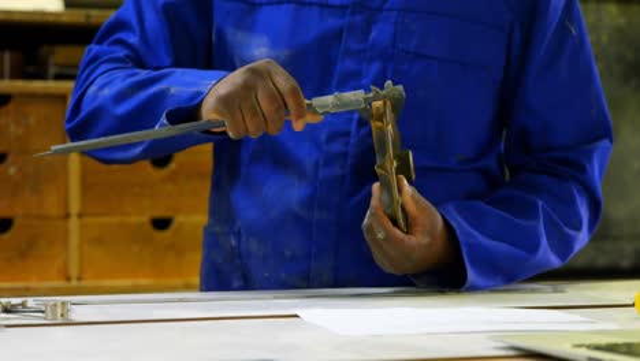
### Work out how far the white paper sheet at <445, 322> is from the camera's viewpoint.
It's about 151.0 centimeters away.

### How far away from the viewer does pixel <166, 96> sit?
I'd say 186.5 centimeters.

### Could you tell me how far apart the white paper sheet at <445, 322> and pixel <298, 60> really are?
Looks like 51.1 centimeters.

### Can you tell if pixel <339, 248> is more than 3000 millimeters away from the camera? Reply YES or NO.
NO

